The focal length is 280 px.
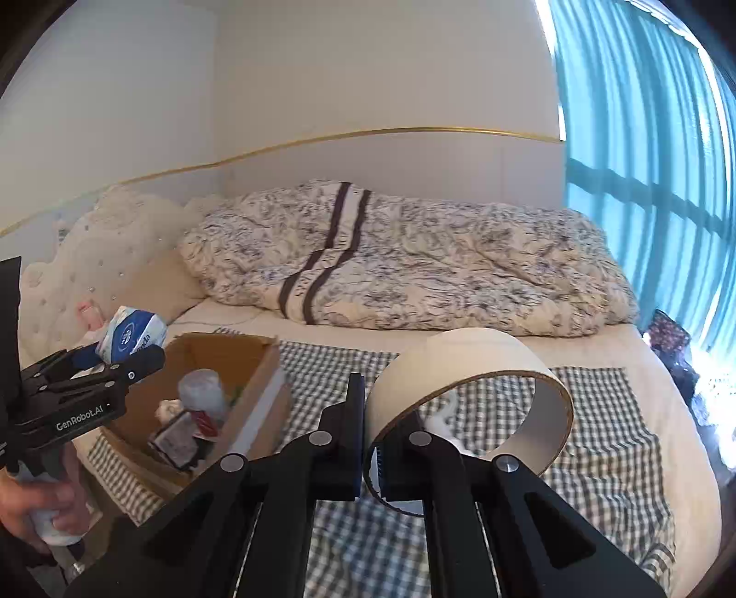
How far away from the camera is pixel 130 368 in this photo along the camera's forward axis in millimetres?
133

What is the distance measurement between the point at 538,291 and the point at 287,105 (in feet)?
5.19

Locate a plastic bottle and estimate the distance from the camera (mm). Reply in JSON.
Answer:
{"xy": [203, 386], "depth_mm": 320}

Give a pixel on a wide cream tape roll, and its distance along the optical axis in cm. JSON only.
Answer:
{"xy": [470, 369], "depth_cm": 8.3}

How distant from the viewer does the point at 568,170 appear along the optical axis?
3.432 ft

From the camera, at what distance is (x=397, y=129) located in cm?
119.5

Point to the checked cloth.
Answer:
[598, 460]

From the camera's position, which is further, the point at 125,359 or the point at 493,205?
the point at 493,205

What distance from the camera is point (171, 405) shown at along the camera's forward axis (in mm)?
385

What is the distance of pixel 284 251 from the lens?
3.296ft

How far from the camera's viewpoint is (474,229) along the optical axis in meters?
0.89

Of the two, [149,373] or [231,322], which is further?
[231,322]

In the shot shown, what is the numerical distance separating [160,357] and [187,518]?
15.8 cm

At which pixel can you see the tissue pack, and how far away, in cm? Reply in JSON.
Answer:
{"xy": [133, 336], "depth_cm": 15.4}

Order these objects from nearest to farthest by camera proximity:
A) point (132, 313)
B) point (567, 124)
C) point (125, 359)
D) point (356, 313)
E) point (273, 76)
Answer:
point (125, 359)
point (132, 313)
point (356, 313)
point (567, 124)
point (273, 76)

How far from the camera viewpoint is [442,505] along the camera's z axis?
0.05m

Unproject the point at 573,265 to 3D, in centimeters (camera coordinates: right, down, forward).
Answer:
(59.7, -12.6, 66.0)

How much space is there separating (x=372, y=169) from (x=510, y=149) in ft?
2.30

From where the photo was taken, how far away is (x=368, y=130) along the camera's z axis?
1.24 metres

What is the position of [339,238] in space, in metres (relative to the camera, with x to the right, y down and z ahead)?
(-0.102, -0.255, 1.002)

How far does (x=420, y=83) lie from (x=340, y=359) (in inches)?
52.11
